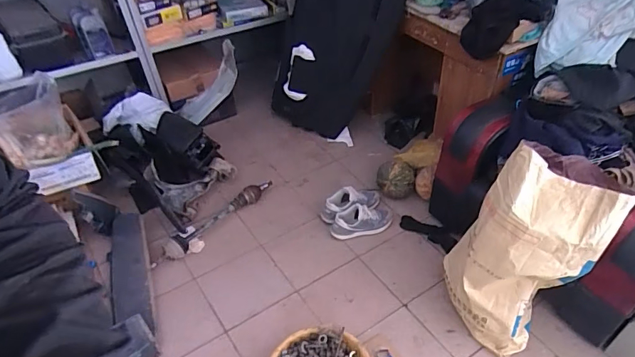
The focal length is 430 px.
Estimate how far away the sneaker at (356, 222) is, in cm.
193.3
